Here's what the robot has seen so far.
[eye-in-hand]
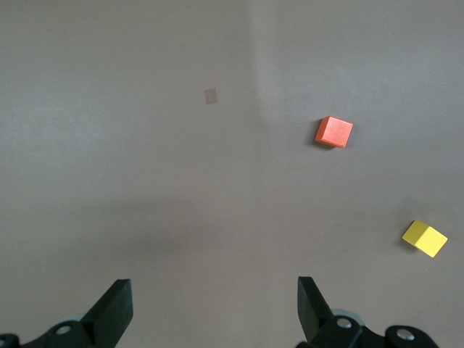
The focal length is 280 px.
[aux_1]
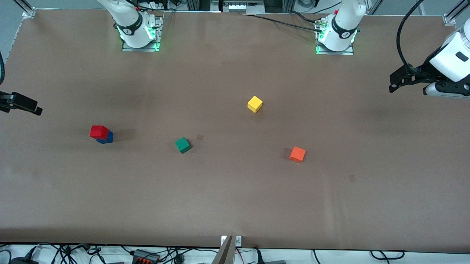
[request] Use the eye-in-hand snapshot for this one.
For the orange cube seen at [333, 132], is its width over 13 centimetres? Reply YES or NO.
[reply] NO
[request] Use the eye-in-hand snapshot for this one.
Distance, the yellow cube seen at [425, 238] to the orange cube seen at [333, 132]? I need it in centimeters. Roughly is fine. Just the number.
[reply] 29
